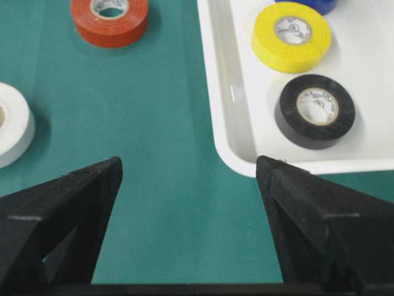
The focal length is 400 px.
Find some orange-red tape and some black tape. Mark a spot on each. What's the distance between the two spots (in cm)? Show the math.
Orange-red tape: pixel (109, 21), depth ≈ 37.3 cm
Black tape: pixel (315, 111), depth ≈ 35.8 cm
Offset in the image plane ≈ 20.6 cm
Depth offset = 37.3 − 35.8 = 1.5 cm
Total distance = √(offset in the image plane² + depth offset²) = √(20.6² + 1.5²) = 20.7 cm
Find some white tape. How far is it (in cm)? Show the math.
Location: (12, 132)
Opposite edges: (17, 90), (17, 159)
Apparent span = 159 − 90 = 69 px
Actual span ≈ 5.9 cm
Distance = focal length × actual span ÷ apparent span = 400 × 5.9 ÷ 69 = 34.2 cm
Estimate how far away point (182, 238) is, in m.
0.307
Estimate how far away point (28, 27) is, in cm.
38.6
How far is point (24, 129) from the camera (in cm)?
31.7
